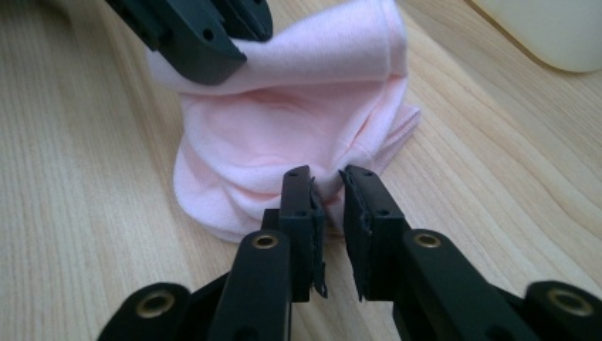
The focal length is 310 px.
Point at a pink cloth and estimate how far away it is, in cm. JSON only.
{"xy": [308, 108], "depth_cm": 10.0}
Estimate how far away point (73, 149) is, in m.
0.127
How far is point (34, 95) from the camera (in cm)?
13.8
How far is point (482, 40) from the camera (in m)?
0.174
